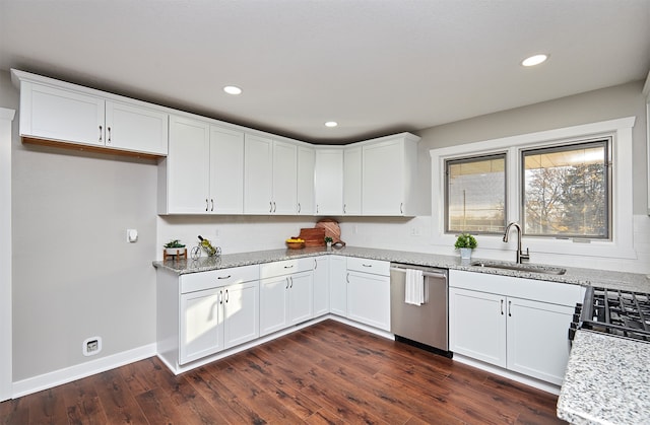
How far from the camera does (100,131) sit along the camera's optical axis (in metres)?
2.37

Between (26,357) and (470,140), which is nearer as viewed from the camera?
(26,357)

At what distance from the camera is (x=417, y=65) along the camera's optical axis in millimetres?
2154

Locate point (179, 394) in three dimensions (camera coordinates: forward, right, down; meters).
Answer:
(2.29, -1.09, 1.36)

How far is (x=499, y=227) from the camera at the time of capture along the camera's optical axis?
316 cm

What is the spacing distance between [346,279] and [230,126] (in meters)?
2.17

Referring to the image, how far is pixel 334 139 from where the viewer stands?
4.30 meters

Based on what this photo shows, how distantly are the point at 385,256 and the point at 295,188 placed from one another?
1.43m

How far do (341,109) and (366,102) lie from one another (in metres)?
0.27

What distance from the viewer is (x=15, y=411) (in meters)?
2.07

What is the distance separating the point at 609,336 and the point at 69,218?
343 centimetres

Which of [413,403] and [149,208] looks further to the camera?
[149,208]

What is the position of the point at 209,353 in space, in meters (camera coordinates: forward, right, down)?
(2.70, -1.02, 1.25)

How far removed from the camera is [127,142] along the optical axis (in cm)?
251

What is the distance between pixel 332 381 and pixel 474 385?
1.12 metres

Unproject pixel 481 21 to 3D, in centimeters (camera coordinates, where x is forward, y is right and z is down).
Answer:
(167, 86, -105)

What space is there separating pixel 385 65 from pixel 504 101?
55.1 inches

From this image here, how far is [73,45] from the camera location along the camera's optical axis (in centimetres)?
190

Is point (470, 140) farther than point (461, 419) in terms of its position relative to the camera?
Yes

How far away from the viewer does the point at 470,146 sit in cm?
329

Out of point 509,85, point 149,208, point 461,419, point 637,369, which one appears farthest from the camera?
point 149,208

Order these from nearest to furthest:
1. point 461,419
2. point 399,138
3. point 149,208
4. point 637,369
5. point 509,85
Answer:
point 637,369 → point 461,419 → point 509,85 → point 149,208 → point 399,138

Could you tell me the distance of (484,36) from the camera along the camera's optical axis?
1801mm
